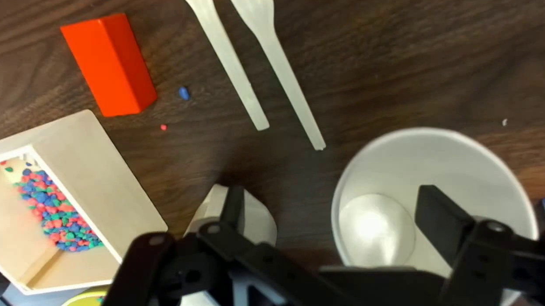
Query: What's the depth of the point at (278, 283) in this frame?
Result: About 0.083 metres from the camera.
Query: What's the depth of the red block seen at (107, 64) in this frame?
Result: About 0.205 metres from the camera.
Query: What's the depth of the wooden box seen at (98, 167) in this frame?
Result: About 0.254 metres from the camera.
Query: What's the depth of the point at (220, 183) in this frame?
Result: About 0.279 metres from the camera.
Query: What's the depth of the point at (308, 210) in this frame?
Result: About 0.279 metres from the camera.
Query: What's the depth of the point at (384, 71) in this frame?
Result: About 0.209 metres from the camera.
